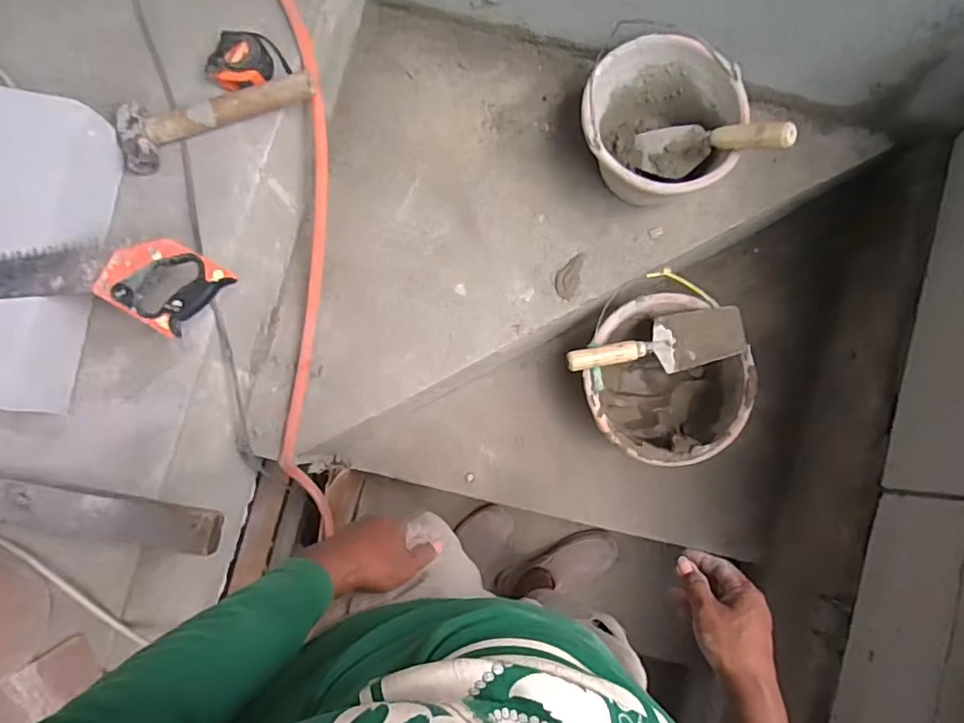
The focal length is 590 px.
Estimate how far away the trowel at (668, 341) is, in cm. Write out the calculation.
Edges: (569, 369), (743, 325)
True span across the line of sight ≈ 30.1 cm
Span in the image = sqrt((743 - 569)^2 + (369 - 325)^2) = 179 px
Depth = focal length * true span / span in the image = 590 * 30.1 / 179 = 99.2 cm
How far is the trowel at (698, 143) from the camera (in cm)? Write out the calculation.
Edges: (630, 158), (796, 140)
True span across the line of sight ≈ 25.5 cm
Span in the image = sqrt((796 - 630)^2 + (158 - 140)^2) = 167 px
Depth = focal length * true span / span in the image = 590 * 25.5 / 167 = 90.1 cm
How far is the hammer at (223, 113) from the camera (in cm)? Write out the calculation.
Edges: (116, 131), (312, 95)
True span across the line of sight ≈ 29.0 cm
Span in the image = sqrt((312 - 116)^2 + (131 - 95)^2) = 199 px
Depth = focal length * true span / span in the image = 590 * 29.0 / 199 = 86.0 cm
